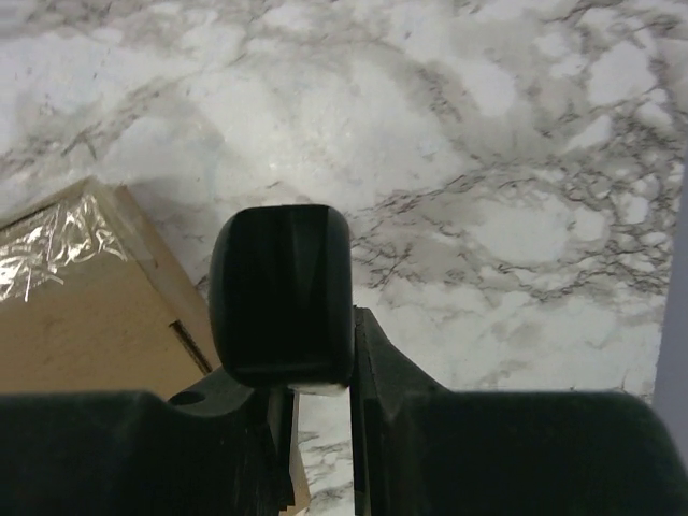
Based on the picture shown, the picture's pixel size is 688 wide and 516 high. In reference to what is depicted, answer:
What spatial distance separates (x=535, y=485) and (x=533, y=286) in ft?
0.953

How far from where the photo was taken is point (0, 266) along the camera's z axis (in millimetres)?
154

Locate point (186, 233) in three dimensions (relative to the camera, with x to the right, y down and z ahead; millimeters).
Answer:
(-88, -15, 230)

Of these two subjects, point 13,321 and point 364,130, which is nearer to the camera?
point 13,321

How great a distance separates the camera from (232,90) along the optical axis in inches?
8.71

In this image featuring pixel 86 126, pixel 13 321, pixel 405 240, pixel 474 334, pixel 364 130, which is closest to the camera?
pixel 13 321

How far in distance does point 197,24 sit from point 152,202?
0.307ft

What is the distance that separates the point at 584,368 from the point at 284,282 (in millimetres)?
333

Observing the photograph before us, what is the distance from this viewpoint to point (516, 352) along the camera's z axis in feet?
1.017

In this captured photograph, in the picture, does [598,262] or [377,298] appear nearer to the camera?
[377,298]

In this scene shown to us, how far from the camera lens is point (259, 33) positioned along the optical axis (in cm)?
21.9

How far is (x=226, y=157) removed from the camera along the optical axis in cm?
22.7

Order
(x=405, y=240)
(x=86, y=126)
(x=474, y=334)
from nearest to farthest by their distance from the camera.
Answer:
(x=86, y=126), (x=405, y=240), (x=474, y=334)

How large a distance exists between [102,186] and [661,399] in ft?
1.477

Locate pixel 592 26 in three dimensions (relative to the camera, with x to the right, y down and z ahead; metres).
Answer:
(0.161, -0.154, 0.272)

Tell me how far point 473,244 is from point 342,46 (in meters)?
0.147

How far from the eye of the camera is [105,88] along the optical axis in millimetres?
205

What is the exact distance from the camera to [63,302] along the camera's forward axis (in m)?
0.162

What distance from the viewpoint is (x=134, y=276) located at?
6.56 inches

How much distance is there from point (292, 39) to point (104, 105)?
102 millimetres

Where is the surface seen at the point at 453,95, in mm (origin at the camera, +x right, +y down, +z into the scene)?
(64, -101, 255)

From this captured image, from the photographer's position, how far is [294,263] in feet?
0.264

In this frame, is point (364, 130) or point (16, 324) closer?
point (16, 324)
